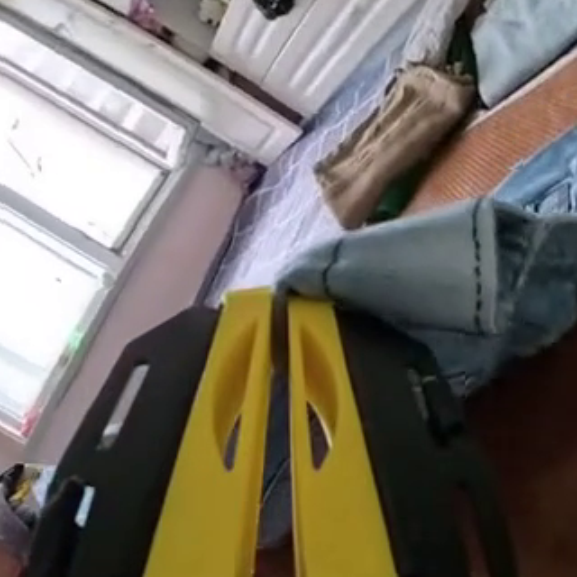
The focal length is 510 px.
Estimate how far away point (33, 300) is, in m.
2.589
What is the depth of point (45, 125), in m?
2.698
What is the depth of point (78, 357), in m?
2.305
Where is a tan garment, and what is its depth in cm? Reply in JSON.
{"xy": [421, 107], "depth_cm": 93.2}
